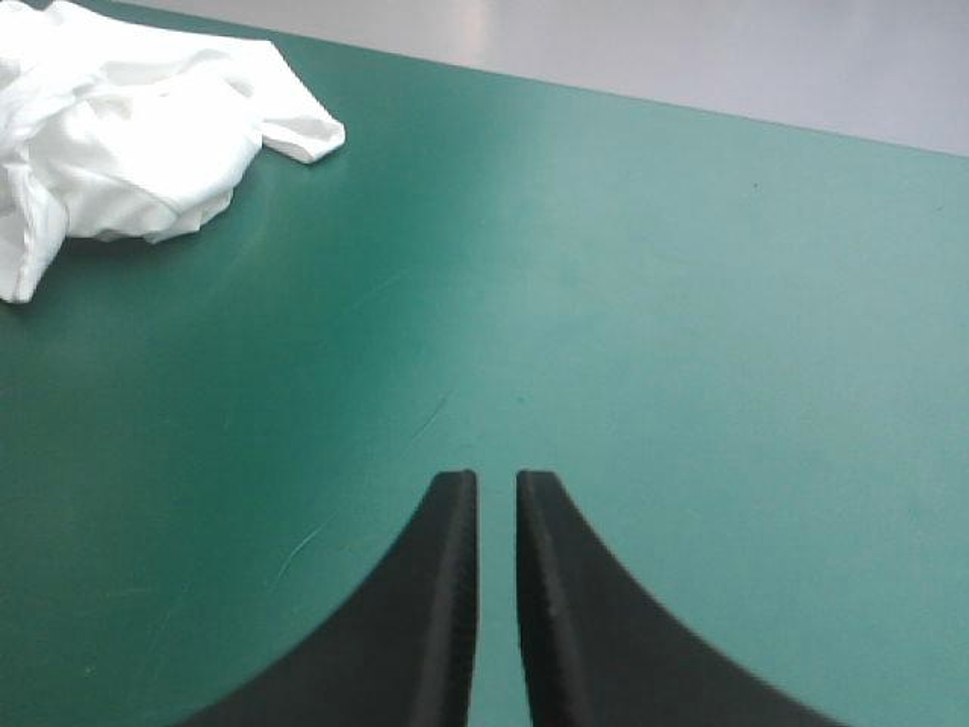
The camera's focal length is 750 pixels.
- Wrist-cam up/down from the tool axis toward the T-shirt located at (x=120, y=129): up
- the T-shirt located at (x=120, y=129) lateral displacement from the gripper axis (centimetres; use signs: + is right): -18.6
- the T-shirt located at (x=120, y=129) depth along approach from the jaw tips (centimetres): 29.0
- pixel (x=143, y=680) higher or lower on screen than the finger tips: lower
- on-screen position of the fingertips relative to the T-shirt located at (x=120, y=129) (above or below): below
